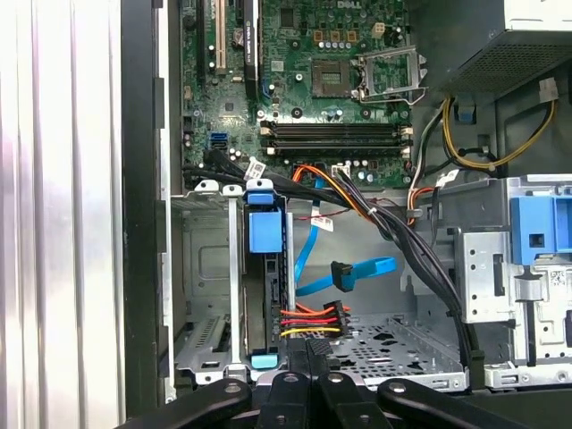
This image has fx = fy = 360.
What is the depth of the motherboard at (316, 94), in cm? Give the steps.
Physical size ~ 23.9 cm
Edges: (182, 94), (411, 94)
Size in the image = 411 - 182 = 229 px
Distance from the camera = focal length * physical size / size in the image = 360 * 23.9 / 229 = 37.6 cm
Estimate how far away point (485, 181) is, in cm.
25.5
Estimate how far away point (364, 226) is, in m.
0.402
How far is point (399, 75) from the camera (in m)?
0.388
